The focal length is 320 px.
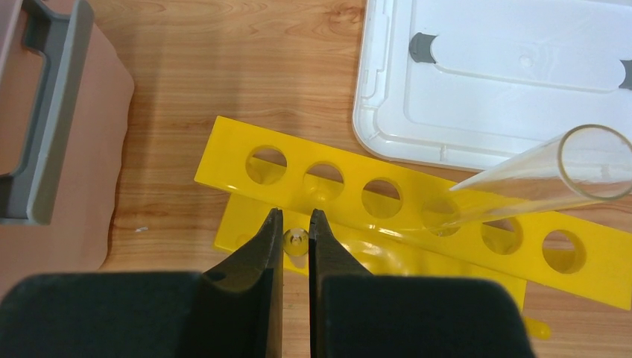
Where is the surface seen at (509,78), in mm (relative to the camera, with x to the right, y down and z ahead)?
(172, -86, 278)

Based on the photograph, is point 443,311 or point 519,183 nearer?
point 443,311

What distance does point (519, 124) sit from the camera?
26.9 centimetres

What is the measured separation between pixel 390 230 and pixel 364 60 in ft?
0.56

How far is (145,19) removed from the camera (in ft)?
0.95

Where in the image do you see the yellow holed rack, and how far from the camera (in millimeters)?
(231, 149), 172 millimeters

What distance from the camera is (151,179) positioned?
260mm

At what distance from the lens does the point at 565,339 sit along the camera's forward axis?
237 mm

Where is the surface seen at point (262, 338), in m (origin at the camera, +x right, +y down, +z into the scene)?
(-0.012, 0.038, 0.075)

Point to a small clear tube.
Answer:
(296, 240)

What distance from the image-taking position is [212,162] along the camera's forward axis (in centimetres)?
17.0

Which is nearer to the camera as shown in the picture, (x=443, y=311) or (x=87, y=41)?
(x=443, y=311)

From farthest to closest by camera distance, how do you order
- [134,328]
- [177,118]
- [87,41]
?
[177,118], [87,41], [134,328]

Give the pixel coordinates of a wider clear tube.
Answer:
(536, 175)

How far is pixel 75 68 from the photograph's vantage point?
0.467 feet

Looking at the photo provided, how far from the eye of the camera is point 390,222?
0.16 m

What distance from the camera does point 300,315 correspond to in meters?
0.24

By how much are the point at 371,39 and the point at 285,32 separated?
3.04 inches

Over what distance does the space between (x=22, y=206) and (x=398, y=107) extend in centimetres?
24.8

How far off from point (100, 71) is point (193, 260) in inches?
5.88
